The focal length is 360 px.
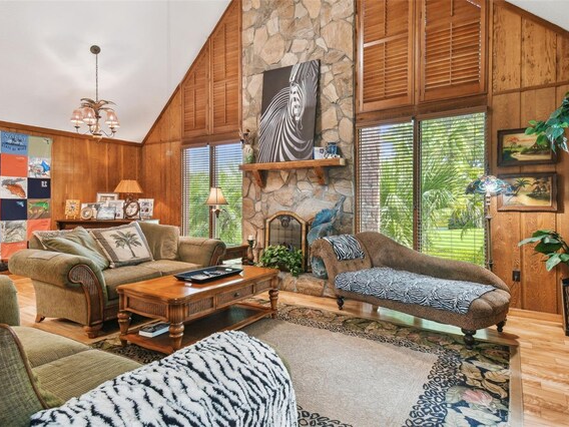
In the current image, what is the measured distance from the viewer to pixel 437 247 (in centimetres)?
419

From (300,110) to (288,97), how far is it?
328 mm

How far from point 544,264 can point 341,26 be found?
12.6 feet

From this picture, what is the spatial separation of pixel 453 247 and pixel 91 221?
5459 mm

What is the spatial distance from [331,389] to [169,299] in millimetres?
1231

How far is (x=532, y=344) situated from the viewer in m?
2.86

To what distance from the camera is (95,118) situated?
4672 millimetres

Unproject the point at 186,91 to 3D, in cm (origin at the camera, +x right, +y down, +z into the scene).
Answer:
(-183, -229, 679)

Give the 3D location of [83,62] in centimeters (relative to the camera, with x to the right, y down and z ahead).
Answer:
(-300, -226, 546)

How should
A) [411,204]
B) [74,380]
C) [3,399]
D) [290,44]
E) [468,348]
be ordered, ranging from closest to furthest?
[3,399], [74,380], [468,348], [411,204], [290,44]

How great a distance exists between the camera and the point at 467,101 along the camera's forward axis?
3978mm

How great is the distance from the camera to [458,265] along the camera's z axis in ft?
11.1

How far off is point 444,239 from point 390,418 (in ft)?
8.93

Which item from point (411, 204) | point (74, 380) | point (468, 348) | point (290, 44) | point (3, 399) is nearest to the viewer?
point (3, 399)

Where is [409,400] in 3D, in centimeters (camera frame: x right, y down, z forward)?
(73, 109, 206)

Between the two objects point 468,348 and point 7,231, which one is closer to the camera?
point 468,348

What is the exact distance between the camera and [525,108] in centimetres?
365

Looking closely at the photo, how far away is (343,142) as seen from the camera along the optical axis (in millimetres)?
4827

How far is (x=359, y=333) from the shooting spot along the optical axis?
10.2 feet

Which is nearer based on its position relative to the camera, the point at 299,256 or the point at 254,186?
the point at 299,256

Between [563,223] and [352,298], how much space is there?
2.21 meters

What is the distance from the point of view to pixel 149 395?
93 cm

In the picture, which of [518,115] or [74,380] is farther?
[518,115]
